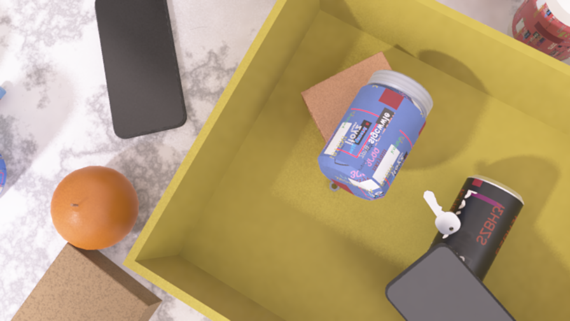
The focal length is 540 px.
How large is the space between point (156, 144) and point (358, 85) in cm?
21.4

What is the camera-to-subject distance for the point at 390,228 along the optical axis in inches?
20.49

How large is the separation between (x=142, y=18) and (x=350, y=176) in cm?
29.2

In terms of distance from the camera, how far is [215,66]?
56.2 centimetres

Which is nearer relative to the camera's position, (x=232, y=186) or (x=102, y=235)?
(x=102, y=235)

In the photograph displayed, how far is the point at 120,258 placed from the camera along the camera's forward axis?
1.790 feet

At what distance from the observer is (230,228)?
53.6cm

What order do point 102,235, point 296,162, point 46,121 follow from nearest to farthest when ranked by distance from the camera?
point 102,235, point 296,162, point 46,121

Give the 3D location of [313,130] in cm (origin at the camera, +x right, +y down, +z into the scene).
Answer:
(2.9, -2.9, 54.0)

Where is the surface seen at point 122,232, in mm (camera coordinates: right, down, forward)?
(-151, 67, 503)

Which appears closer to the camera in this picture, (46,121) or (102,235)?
(102,235)

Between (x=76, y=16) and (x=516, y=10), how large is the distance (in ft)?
1.50

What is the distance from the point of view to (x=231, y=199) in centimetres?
53.9

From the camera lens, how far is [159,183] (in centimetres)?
55.2

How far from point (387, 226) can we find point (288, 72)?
182 mm

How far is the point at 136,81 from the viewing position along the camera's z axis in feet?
1.84

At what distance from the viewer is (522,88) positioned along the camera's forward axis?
1.549ft

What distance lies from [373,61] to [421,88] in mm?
78

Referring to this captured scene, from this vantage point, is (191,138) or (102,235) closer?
(102,235)

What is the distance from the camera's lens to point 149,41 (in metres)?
0.56

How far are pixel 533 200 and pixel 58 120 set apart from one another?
484 mm

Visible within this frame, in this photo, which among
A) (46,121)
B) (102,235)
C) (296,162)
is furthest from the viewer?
(46,121)

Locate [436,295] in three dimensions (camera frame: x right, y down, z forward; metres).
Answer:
(0.124, 0.111, 0.446)
